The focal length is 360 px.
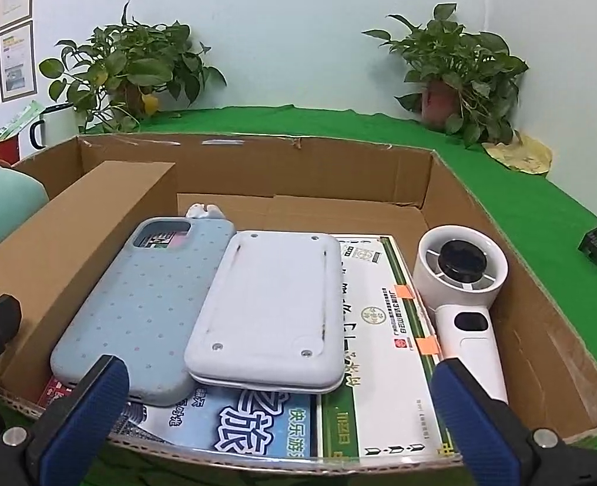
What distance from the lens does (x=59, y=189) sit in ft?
1.239

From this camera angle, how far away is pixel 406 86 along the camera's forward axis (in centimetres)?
105.6

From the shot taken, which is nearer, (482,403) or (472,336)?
(482,403)

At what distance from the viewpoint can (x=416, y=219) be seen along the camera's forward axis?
0.383m

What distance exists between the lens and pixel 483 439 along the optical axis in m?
0.071

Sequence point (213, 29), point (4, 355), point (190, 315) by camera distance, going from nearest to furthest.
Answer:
point (4, 355) → point (190, 315) → point (213, 29)

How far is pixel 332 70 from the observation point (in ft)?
3.437

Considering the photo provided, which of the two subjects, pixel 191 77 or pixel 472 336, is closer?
pixel 472 336

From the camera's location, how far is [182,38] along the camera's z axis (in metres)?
0.945

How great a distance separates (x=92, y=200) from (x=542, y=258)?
0.455 m

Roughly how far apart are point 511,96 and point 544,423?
91.4 centimetres

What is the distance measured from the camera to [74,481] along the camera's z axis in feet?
0.195

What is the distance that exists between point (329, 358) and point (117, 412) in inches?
3.23

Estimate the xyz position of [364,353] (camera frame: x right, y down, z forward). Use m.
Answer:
(0.032, 0.053, 0.165)

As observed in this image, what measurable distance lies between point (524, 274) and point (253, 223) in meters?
0.254

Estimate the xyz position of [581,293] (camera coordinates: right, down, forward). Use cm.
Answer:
(29.5, 5.0, 28.8)

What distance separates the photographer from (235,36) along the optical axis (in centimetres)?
99.9

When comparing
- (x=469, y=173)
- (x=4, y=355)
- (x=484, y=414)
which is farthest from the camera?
(x=469, y=173)

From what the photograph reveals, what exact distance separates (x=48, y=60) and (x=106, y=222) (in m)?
0.833

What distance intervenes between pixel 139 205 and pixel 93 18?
1.194 m

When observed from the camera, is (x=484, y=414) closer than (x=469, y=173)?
Yes

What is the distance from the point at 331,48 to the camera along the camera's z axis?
1.012 m

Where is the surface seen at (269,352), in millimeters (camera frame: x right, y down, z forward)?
(-11, 43, 140)
